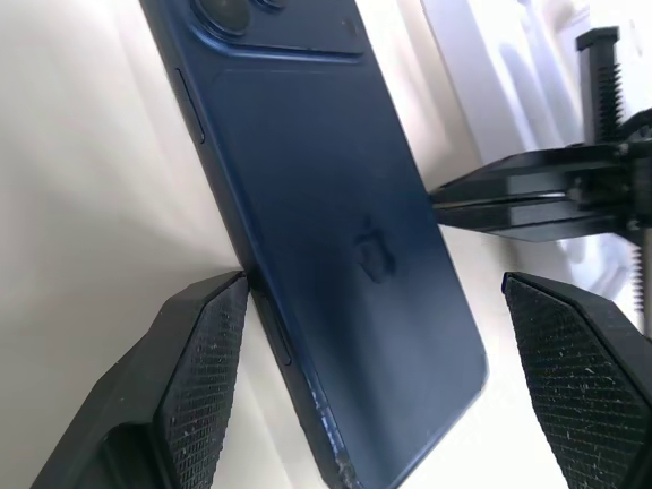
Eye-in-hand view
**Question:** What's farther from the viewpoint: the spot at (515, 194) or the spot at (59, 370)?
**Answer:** the spot at (515, 194)

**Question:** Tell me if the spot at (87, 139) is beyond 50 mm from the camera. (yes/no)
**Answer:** yes

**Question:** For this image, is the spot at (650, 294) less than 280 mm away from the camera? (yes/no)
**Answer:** yes

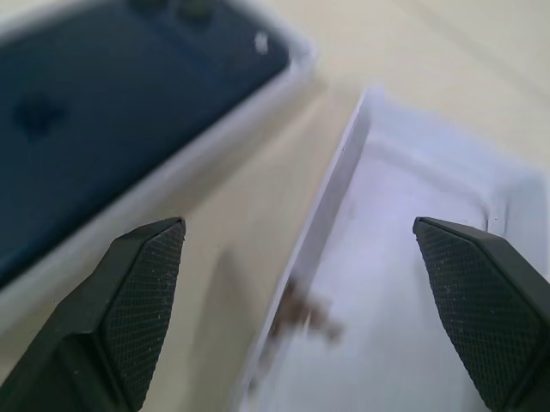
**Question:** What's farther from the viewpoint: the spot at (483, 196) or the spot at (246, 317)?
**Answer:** the spot at (483, 196)

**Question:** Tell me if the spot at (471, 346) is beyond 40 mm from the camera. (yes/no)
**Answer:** yes

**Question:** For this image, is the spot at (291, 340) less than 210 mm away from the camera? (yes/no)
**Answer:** yes

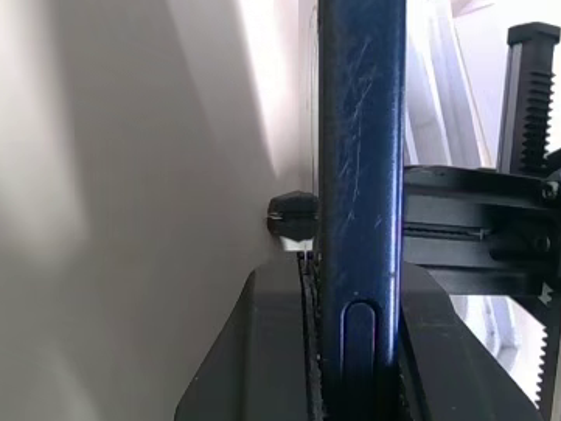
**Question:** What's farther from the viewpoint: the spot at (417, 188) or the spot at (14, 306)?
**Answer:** the spot at (417, 188)

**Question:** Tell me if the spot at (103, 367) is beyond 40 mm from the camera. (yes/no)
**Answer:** yes

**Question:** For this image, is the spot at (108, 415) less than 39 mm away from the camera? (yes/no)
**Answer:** no

